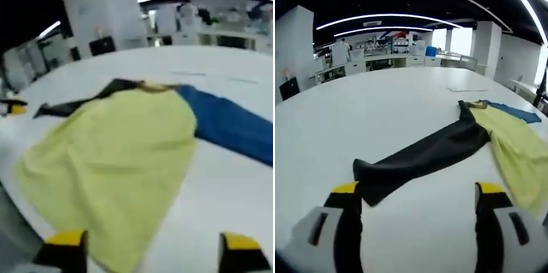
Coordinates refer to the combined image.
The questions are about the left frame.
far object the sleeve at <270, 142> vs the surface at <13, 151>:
The surface at <13, 151>.
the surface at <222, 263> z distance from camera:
6.5cm.
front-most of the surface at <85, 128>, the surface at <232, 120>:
The surface at <232, 120>.
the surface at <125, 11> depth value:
245.0cm.
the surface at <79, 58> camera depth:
307.1cm.
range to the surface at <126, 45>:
268.0cm.
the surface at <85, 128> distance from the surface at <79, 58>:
333.2cm.
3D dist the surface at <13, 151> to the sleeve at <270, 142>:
61.1cm.
